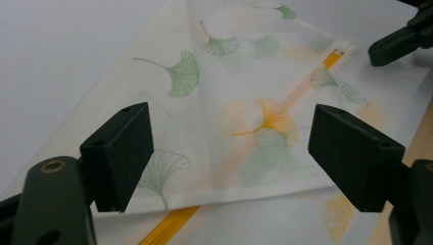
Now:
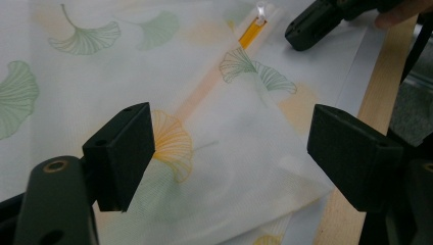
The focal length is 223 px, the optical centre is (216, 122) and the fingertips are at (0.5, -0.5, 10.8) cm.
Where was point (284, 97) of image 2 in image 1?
[357, 108]
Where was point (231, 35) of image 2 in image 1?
[317, 58]
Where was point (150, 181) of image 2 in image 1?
[269, 142]
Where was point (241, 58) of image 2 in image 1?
[326, 75]
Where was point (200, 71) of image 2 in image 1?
[296, 80]
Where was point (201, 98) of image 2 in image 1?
[298, 97]
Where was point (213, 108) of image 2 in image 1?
[307, 105]
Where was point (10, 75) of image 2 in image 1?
[183, 59]
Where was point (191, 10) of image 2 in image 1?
[286, 37]
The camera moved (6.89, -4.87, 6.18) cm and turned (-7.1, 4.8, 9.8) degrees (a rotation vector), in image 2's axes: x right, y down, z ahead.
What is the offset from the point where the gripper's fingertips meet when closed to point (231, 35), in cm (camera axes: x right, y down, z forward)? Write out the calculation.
Same point in image 1: (317, 58)
Lens distortion: small
Without the rotation = (317, 58) rotated by (7.1, -4.8, -9.8) degrees = (285, 14)
Parallax in x = 285 - 231 = 54 px
Pixels from centre = 285 - 216 = 69 px
Depth = (focal length · move right - pixels from centre · move ahead) / parallax = (223 · 6.89 - 69 · 6.18) / 54 = (1536.47 - 426.42) / 54 = 1110.05 / 54 = 20.6 cm
Right of the camera ≈ 1.4 cm
Down from the camera ≈ -8.2 cm
Offset = (right, down, depth) - fingertips = (1.4, -8.2, 20.6) - (0.5, -0.5, 10.8) = (0.9, -7.7, 9.8) cm
Would the fingertips close on that exact spot? no
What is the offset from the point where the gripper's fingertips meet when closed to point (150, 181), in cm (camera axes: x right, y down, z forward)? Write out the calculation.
Same point in image 1: (269, 142)
Lens distortion: small
Without the rotation = (269, 142) rotated by (7.1, -4.8, -9.8) degrees = (250, 107)
Parallax in x = 250 - 150 = 100 px
Pixels from centre = 250 - 216 = 34 px
Depth = (focal length · move right - pixels from centre · move ahead) / parallax = (223 · 6.89 - 34 · 6.18) / 100 = (1536.47 - 210.12) / 100 = 1326.35 / 100 = 13.3 cm
Right of the camera = (x - centre x) · depth / focal length = (150 - 216) · 13.3 / 223 = -3.9 cm
Down from the camera = (y - centre y) · depth / focal length = (181 - 122) · 13.3 / 223 = 3.5 cm
Offset = (right, down, depth) - fingertips = (-3.9, 3.5, 13.3) - (0.5, -0.5, 10.8) = (-4.4, 4.0, 2.5) cm
Would the fingertips close on that exact spot? no
